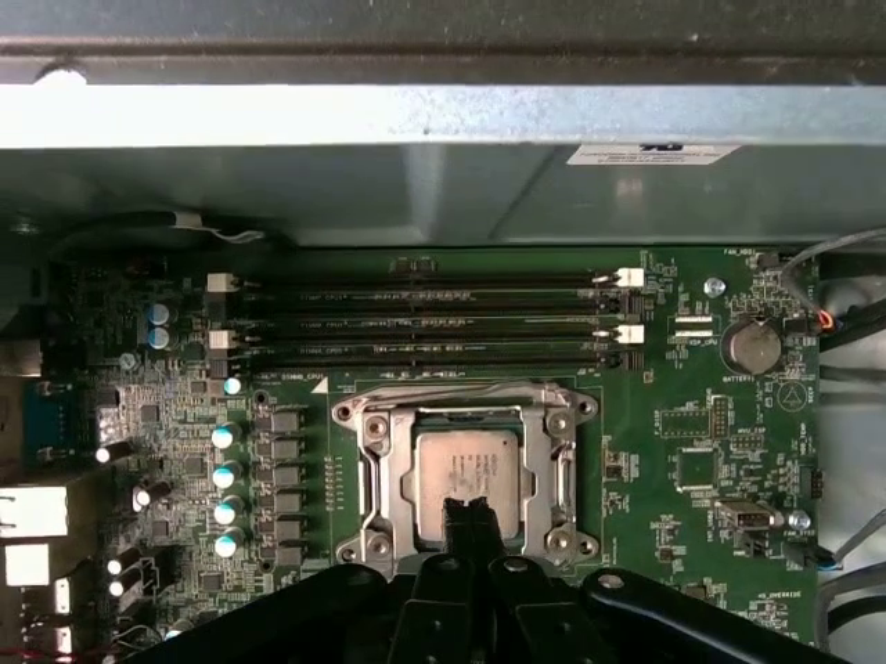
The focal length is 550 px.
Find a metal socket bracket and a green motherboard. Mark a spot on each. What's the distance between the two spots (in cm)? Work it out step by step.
Metal socket bracket: pixel (382, 415), depth ≈ 21.1 cm
Green motherboard: pixel (674, 353), depth ≈ 22.0 cm
Gap across the image ≈ 11.9 cm
Depth gap = 22.0 - 21.1 = 0.9 cm
Distance = √(gap across the image² + depth gap²) = √(11.9² + 0.9²) = 11.9 cm
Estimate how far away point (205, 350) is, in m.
0.214
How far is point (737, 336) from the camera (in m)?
0.214
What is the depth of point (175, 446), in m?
0.215
